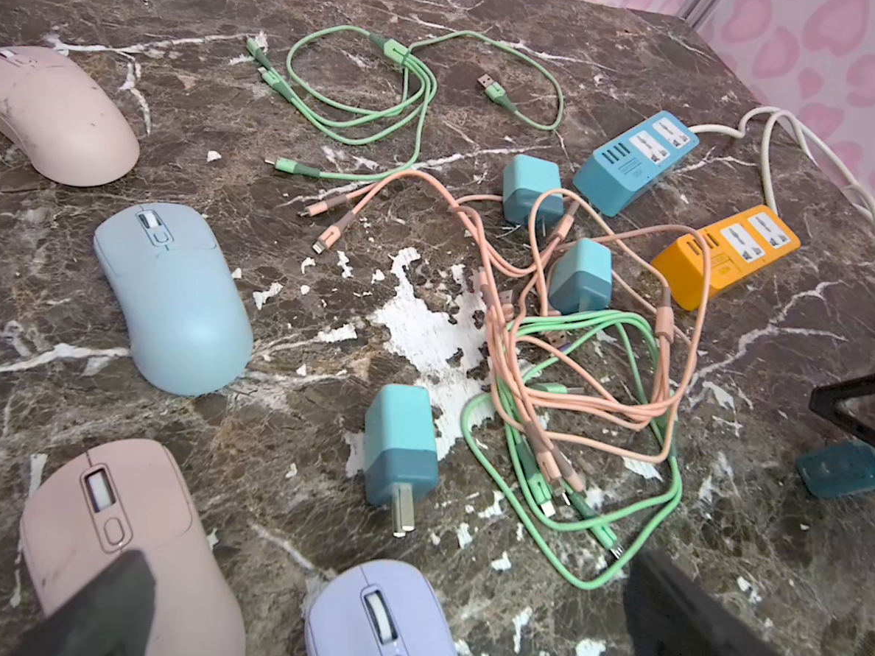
The approach depth from the fingertips to the teal adapter at <402, 464> is about 106 millimetres.
The straight-line distance between the gripper tips and the blue mouse at <157, 246> is 211 millimetres.
In my own camera frame, to point at the back pink mouse at <39, 99> I have to go up.
The lateral correction needed for the back pink mouse at <39, 99> is to the left.
To line the gripper up with the teal adapter at <402, 464>, it needs to move 6 millimetres to the right.
